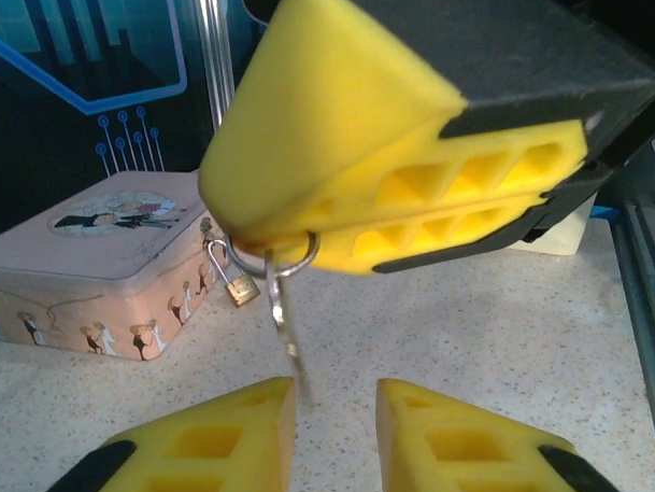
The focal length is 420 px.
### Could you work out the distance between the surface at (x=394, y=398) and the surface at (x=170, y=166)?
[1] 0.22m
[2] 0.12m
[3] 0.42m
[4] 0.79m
[4]

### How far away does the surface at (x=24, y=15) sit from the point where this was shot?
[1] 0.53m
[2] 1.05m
[1]

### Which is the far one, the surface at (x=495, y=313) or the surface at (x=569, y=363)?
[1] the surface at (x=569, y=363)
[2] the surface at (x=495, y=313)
[2]

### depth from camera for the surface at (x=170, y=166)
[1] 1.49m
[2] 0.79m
[2]

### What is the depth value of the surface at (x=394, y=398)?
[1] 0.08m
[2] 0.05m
[1]

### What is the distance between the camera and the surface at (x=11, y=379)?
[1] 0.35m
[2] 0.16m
[1]

